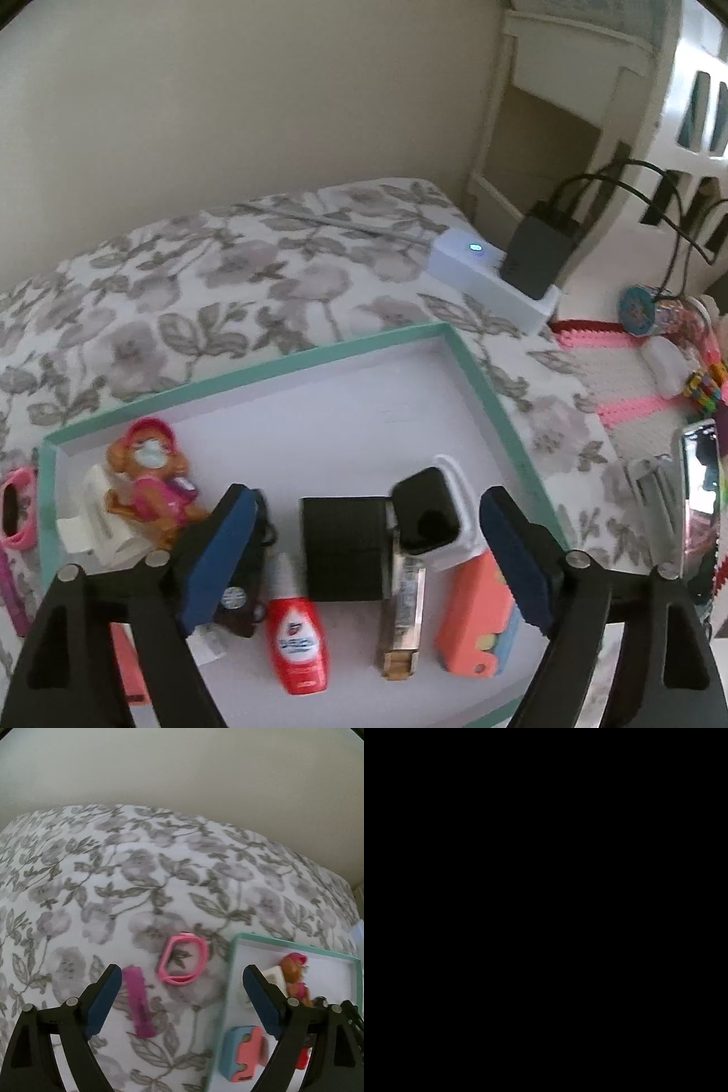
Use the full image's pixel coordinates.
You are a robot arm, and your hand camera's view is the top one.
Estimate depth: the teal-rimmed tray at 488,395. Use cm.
20.0cm
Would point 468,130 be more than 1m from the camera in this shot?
No
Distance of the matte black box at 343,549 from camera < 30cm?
Yes
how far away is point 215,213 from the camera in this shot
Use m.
0.345m
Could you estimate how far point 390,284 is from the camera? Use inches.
11.2in
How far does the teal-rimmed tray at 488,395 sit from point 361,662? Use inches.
6.7in
